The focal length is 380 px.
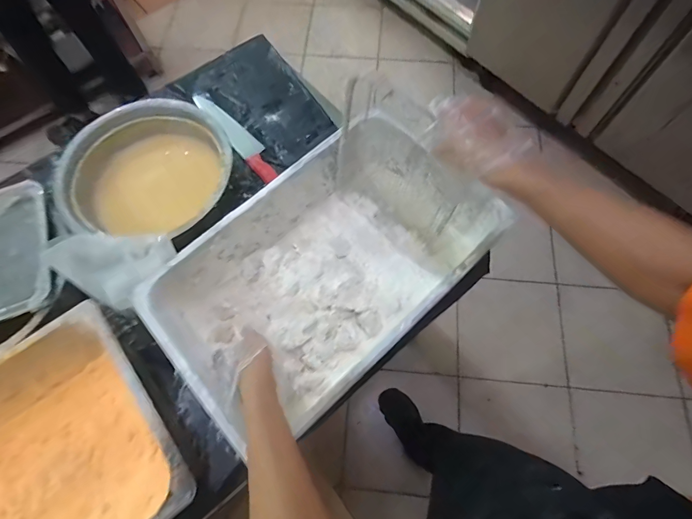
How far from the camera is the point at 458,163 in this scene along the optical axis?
457mm

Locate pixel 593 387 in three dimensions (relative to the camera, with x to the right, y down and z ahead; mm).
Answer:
(893, 463, 1384)

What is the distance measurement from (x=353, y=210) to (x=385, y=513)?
41.56 inches

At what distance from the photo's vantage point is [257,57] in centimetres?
92.5

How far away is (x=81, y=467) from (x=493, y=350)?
1.295 metres

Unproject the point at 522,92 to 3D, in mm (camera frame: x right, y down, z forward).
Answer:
(814, -770, 1768)

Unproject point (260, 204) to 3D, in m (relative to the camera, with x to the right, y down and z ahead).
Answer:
(-0.145, -0.093, 0.648)

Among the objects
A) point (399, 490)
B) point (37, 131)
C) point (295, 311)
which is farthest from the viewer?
point (37, 131)

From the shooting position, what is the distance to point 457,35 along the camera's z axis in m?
1.943

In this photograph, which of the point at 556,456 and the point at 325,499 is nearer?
the point at 325,499

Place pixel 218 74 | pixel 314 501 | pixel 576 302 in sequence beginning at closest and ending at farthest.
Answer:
pixel 314 501 → pixel 218 74 → pixel 576 302

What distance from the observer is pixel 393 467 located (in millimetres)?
1287

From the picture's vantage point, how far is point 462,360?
144.9 centimetres

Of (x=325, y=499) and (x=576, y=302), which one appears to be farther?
(x=576, y=302)

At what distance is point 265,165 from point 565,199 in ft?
1.936

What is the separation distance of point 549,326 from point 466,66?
4.550 ft

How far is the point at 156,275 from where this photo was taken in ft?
1.917

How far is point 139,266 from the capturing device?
58.8cm

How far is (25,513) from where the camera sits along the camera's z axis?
583mm

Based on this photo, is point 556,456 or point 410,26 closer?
point 556,456

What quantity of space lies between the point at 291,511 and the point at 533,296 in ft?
4.488

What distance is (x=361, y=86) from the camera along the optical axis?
68.28 inches

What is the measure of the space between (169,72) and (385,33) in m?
1.275
